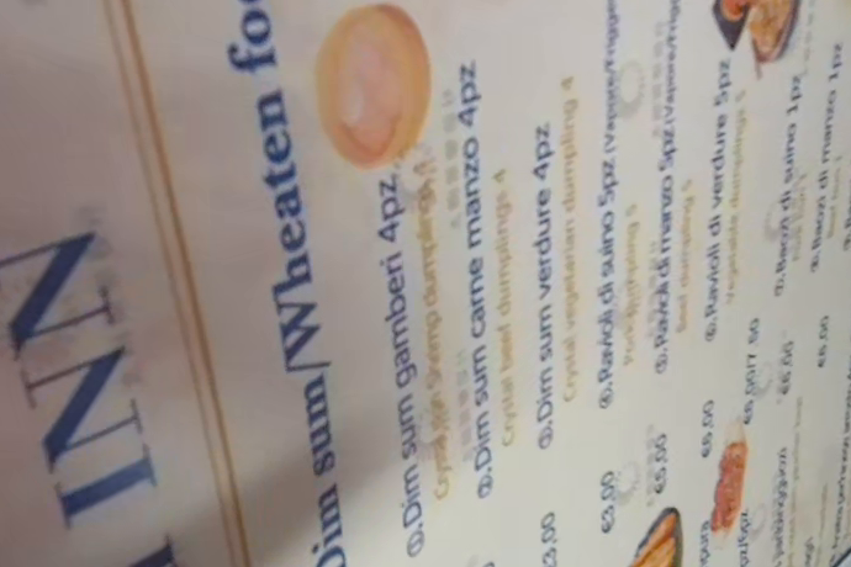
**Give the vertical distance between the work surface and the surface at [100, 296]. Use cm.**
Measured up from the work surface, the surface at [100, 296] is at 0.0 cm.

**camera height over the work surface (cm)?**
The lens's height over the work surface is 9.1 cm.

